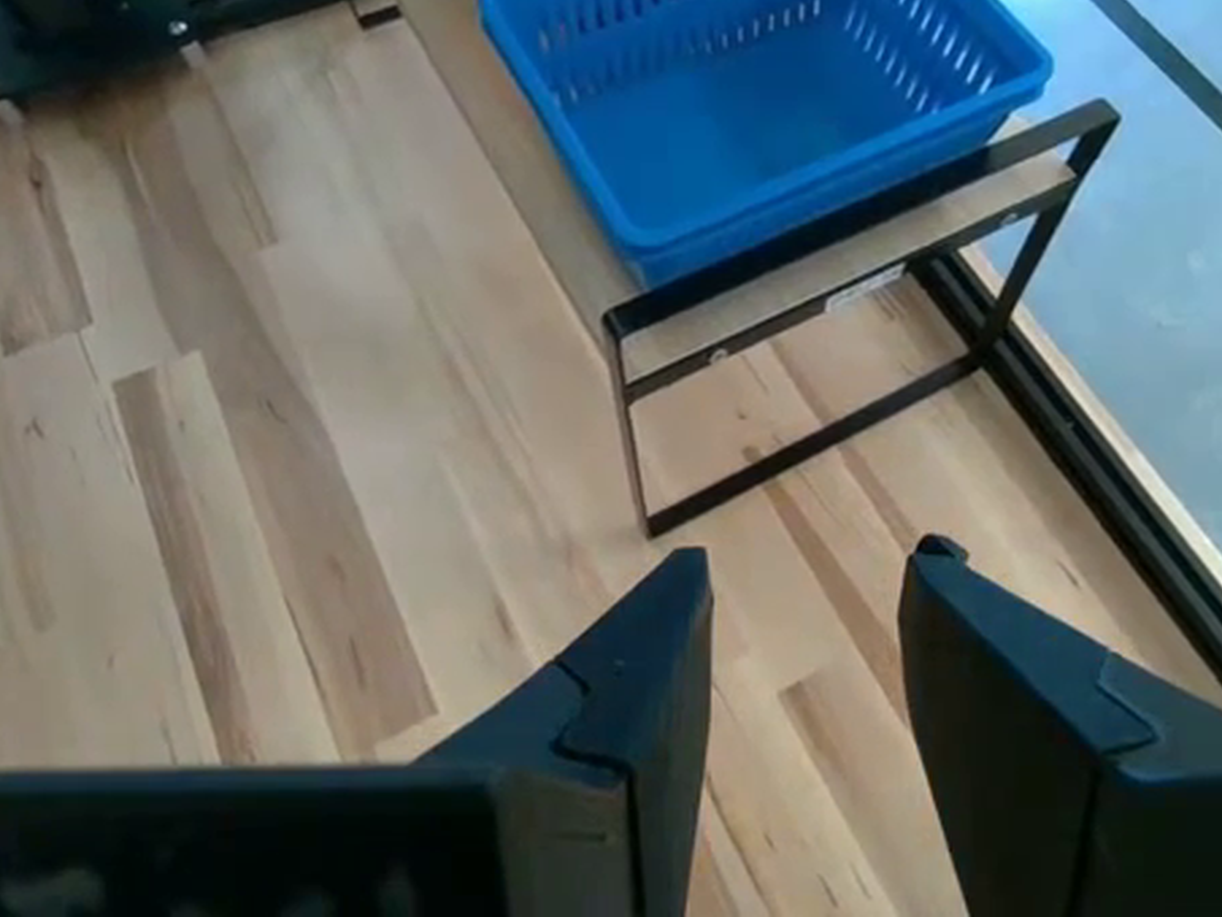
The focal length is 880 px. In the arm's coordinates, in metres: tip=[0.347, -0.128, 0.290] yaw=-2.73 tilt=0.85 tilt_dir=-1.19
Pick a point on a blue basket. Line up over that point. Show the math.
Blue basket: at (755, 77)
Going straight down, the gripper lands at: (734, 811)
Gap right in the picture ~ 0.002 m
Gap up in the picture ~ 0.255 m
Picture right, in the arm's axes = (cos(yaw), sin(yaw)) = (cos(-2.73), sin(-2.73)) = (-0.916, -0.400)
Picture up, in the arm's axes = (-sin(yaw), cos(yaw)) = (0.400, -0.916)
Move = gap right * picture right + gap up * picture up = 0.002 * (-0.916, -0.400) + 0.255 * (0.400, -0.916) = (0.100, -0.234) m
Target = tip + move = (0.347, -0.128) + (0.100, -0.234) = (0.447, -0.362) m
Distance to move = sqrt(0.100**2 + (-0.234)**2) = 0.254 m
Lined up before moving (within 0.02 m)? 0.254 >= 0.02, so no
